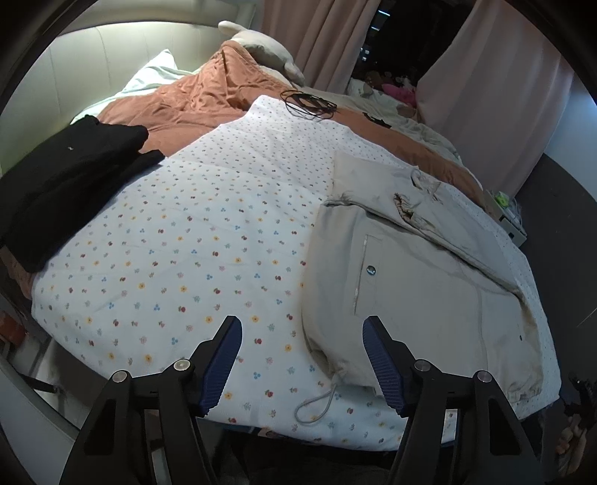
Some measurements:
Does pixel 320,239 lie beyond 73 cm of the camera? No.
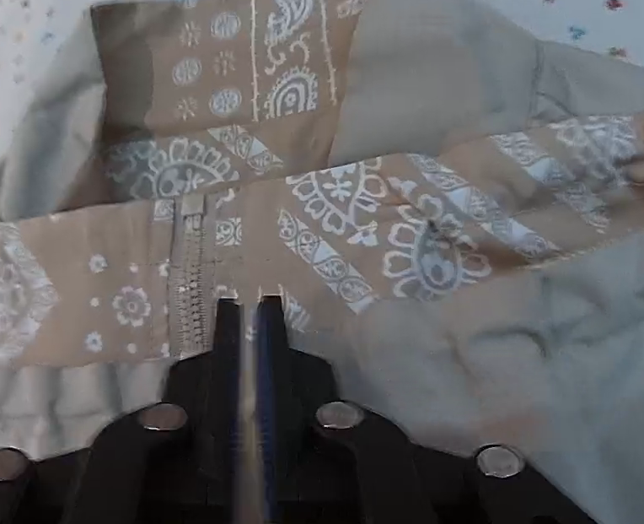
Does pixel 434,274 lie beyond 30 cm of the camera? No.
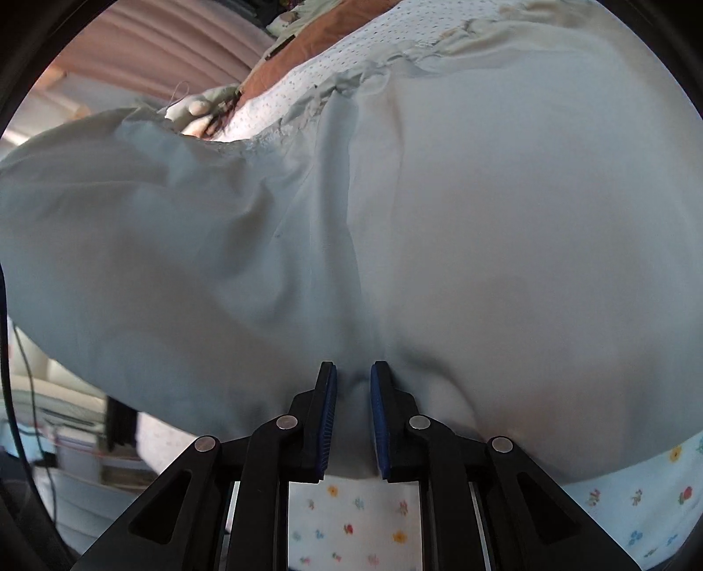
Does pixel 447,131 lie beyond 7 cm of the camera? Yes.
